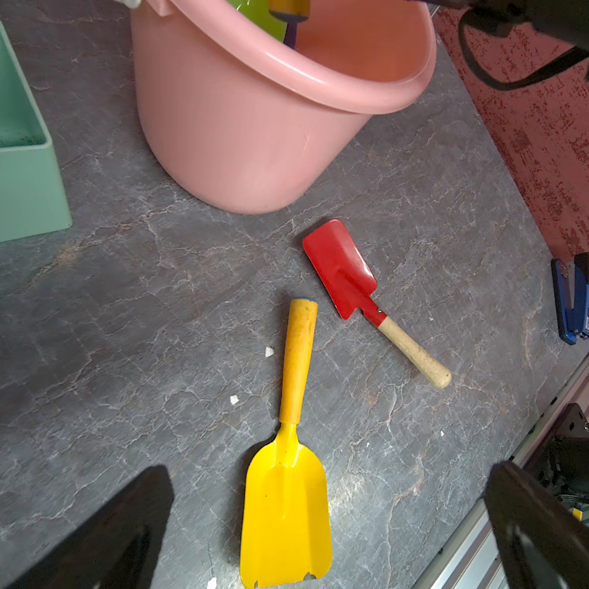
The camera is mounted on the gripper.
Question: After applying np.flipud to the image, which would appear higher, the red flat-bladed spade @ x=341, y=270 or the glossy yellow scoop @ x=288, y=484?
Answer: the glossy yellow scoop

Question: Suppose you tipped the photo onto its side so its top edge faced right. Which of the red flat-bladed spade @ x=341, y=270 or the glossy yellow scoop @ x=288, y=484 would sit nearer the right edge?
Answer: the red flat-bladed spade

